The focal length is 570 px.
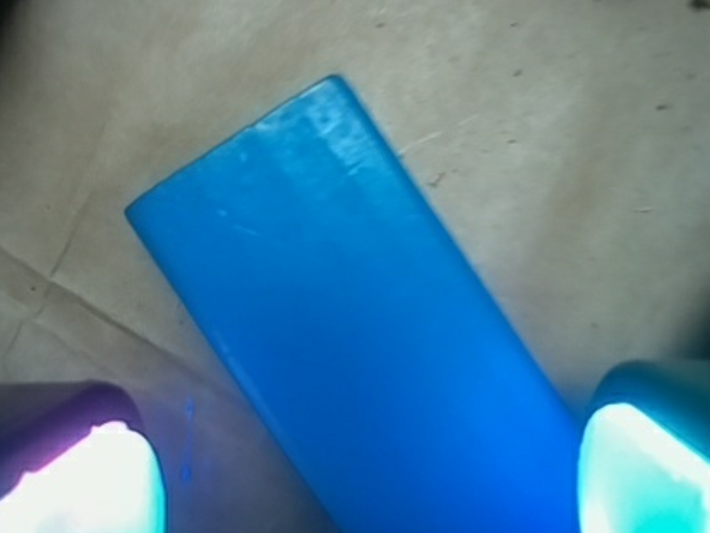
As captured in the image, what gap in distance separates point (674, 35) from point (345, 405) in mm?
67

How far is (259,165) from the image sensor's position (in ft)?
0.196

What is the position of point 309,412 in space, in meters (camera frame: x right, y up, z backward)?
(-0.005, -0.016, -0.062)

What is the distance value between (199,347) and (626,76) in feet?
0.223

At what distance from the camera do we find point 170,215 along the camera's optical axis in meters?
0.059

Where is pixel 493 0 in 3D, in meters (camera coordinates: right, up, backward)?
(0.019, 0.036, -0.073)

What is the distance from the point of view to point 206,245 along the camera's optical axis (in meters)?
0.060

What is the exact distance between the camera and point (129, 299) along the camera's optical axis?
0.238 feet

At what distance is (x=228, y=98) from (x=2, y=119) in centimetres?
3.0

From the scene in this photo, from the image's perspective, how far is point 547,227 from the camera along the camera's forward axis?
0.251 ft

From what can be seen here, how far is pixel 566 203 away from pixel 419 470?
4.0 centimetres

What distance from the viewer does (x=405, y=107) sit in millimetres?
74

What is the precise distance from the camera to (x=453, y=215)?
7.5 centimetres

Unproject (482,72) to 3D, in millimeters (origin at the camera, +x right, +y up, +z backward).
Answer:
(17, 26, -74)

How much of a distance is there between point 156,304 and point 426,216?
37 millimetres

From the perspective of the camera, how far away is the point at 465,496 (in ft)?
0.210

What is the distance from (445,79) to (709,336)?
51mm

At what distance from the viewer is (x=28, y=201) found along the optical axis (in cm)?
7.0
